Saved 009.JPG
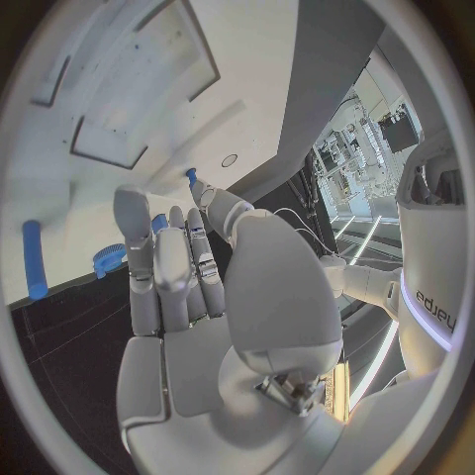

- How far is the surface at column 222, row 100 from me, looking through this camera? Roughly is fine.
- ~3 in.
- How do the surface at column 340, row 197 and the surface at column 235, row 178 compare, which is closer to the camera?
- The surface at column 235, row 178.
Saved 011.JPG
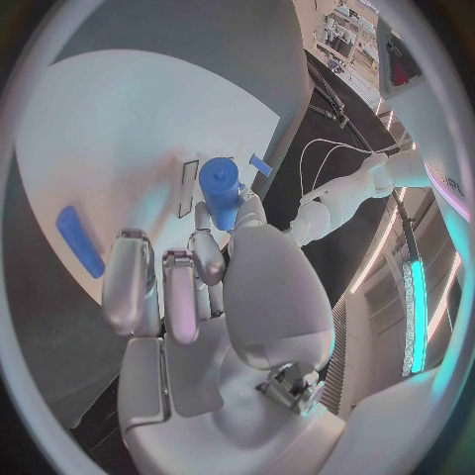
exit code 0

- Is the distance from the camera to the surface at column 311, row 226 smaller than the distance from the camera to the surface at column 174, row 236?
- Nope.
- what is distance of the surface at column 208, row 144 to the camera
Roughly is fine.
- ~5 in.
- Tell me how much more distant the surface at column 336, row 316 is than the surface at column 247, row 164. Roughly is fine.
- ~44 in.
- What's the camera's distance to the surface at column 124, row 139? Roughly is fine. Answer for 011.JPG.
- ~2 in.
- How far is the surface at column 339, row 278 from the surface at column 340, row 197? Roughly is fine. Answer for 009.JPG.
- ~134 in.
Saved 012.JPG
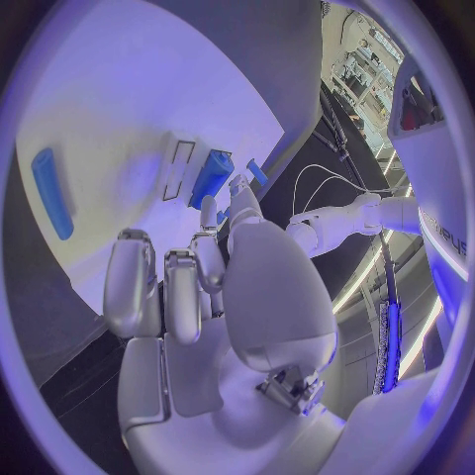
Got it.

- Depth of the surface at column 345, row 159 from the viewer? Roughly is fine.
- ~20 in.
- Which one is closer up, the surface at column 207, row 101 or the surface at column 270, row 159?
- The surface at column 207, row 101.
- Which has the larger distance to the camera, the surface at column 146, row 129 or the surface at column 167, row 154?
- The surface at column 167, row 154.
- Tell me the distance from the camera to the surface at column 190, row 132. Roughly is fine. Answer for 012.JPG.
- ~4 in.
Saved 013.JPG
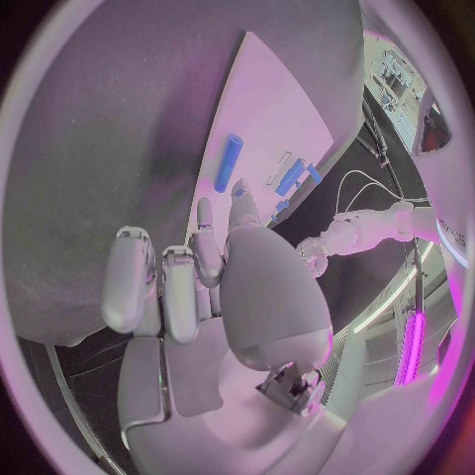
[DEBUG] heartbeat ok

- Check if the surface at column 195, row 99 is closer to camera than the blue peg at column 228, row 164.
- Yep.
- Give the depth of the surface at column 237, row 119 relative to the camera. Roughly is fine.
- ~4 in.
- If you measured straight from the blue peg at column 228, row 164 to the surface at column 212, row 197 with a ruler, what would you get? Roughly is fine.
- ~2 in.
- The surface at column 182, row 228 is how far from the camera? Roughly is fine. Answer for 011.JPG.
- ~7 in.
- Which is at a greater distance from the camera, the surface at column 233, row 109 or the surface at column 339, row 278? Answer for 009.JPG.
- The surface at column 339, row 278.
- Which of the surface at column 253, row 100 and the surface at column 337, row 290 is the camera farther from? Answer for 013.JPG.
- The surface at column 337, row 290.
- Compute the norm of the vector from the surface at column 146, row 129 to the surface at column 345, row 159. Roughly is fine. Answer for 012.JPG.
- ~32 in.
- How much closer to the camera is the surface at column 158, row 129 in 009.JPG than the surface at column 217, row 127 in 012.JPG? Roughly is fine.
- 2 in.
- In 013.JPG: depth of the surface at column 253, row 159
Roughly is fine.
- ~6 in.
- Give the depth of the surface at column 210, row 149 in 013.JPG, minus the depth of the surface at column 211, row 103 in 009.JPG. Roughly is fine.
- 1 in.
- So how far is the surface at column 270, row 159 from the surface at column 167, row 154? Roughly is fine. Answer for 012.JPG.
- ~12 in.
